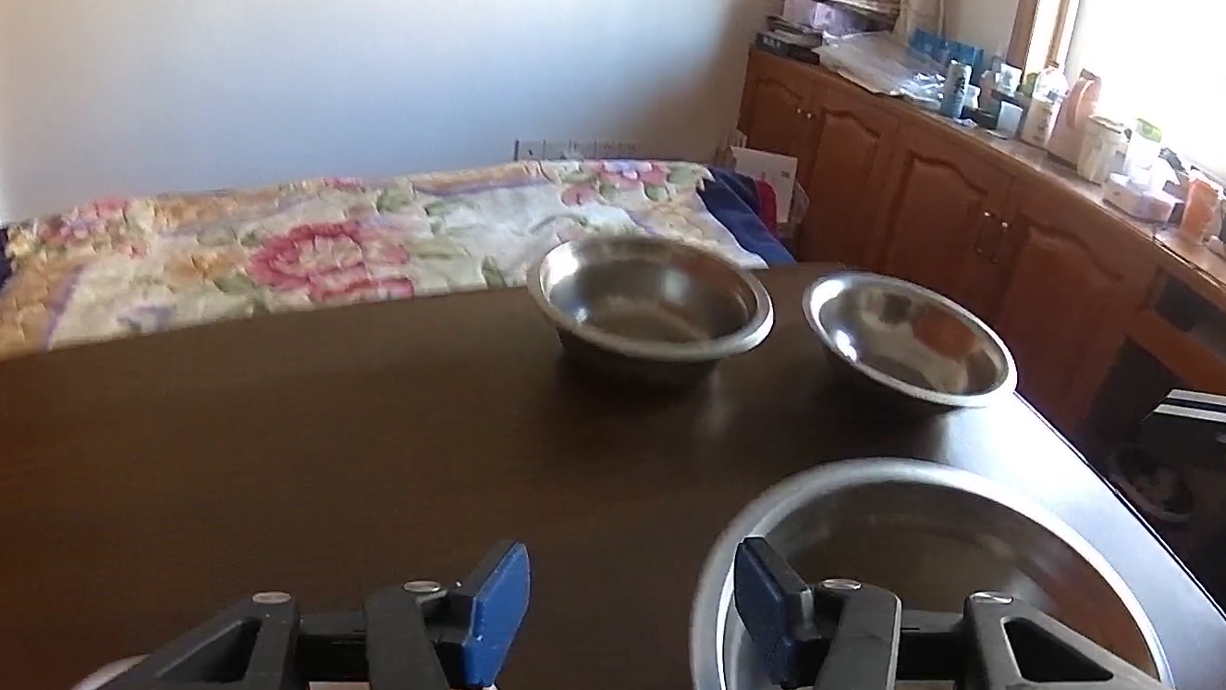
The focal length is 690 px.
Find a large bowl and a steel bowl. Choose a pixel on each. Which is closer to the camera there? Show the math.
Large bowl: at (930, 532), depth: about 24.3 cm
Steel bowl: at (637, 307), depth: about 40.9 cm
Depths: 24.3 < 40.9
Closer: large bowl
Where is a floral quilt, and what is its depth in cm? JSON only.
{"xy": [108, 269], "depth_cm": 85.7}
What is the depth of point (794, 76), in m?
1.91
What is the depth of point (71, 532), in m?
0.22
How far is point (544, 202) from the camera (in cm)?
125.0
